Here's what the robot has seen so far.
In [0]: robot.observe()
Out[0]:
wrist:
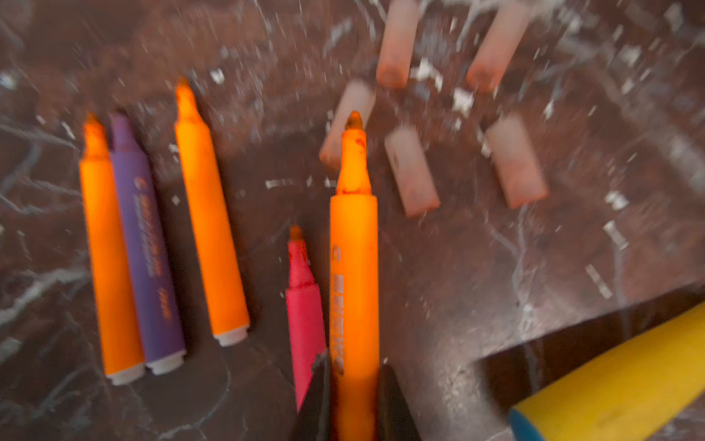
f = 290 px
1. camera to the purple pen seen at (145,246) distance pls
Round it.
about 5 inches
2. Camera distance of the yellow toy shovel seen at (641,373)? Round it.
about 4 inches
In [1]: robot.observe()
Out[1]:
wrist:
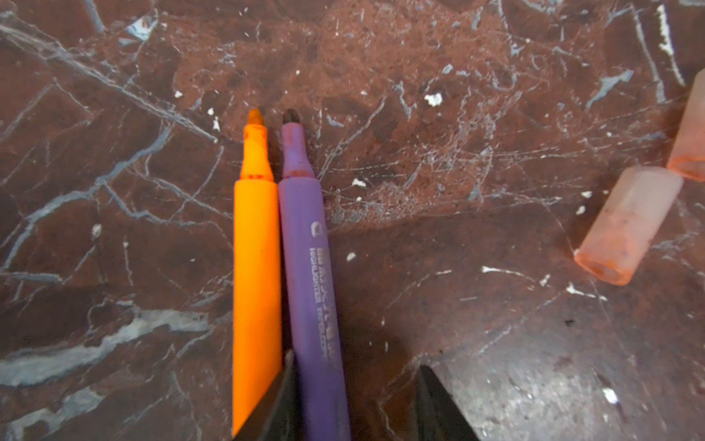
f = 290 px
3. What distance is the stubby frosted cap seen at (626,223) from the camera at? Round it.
about 4 inches
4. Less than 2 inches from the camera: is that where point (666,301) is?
no
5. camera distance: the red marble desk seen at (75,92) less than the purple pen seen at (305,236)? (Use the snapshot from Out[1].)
no
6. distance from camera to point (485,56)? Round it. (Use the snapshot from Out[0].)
about 5 inches
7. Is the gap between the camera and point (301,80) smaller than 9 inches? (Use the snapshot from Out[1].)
yes
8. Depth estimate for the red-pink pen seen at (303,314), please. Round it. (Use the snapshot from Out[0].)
about 5 inches
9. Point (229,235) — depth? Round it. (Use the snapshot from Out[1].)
about 4 inches
